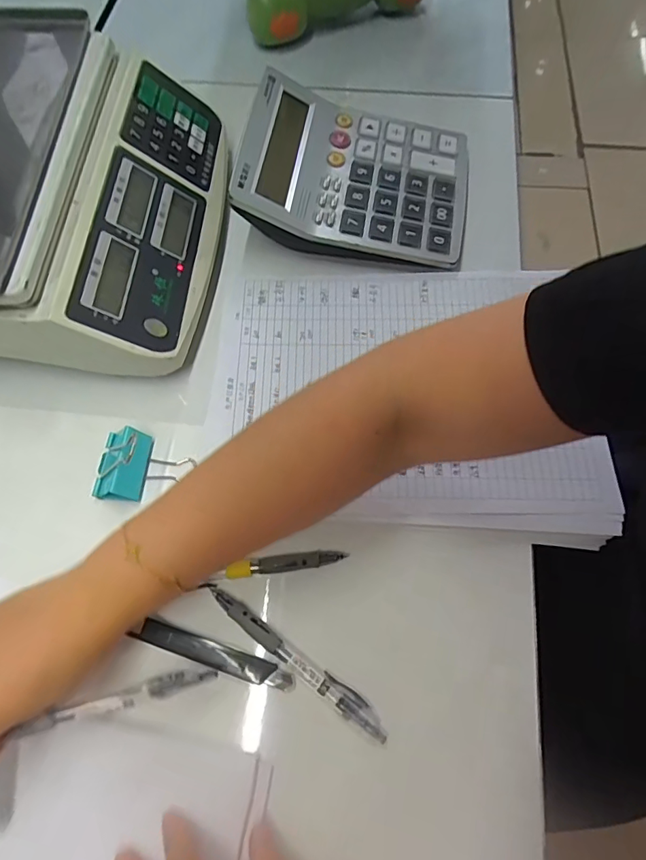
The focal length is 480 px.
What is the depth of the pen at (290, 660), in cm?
31.0
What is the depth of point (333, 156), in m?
0.397
